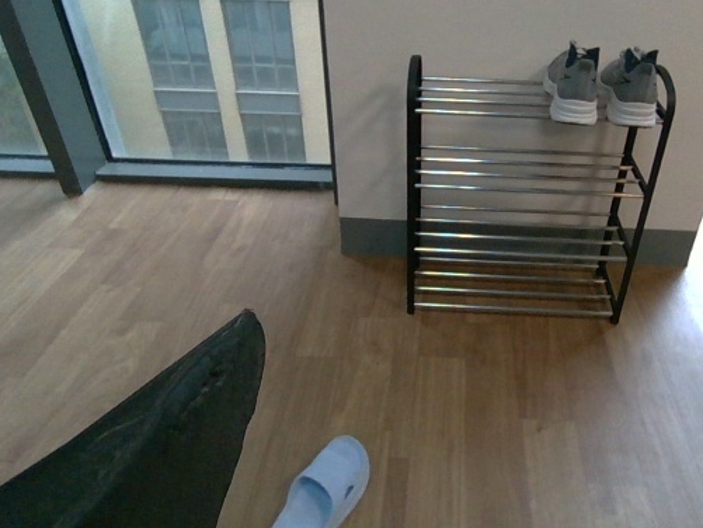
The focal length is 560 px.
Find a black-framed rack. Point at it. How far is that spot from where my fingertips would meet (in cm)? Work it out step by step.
Where the fingertips would meet: at (485, 330), depth ≈ 10.2 cm
Black-framed rack: at (571, 271), depth ≈ 130.4 cm
Ahead = object depth - fingertip depth = 130.4 - 10.2 = 120.2 cm
Right of the fingertips ≈ 30.7 cm
Down from the fingertips ≈ 11.6 cm
Straight-line distance = sqrt(ahead^2 + right^2 + down^2) = sqrt(120.2^2 + 30.7^2 + 11.6^2) = 124.6 cm
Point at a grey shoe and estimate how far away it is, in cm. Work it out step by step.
Pixel: (627, 82)
Opposite edges: (627, 49), (627, 125)
Apparent size = 125 - 49 = 76 px
Actual size ≈ 12.6 cm
Distance from the camera = focal length * actual size / apparent size = 560 * 12.6 / 76 = 92.8 cm
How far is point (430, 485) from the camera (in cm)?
87.6
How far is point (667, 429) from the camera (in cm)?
95.8
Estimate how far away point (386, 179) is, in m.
1.191
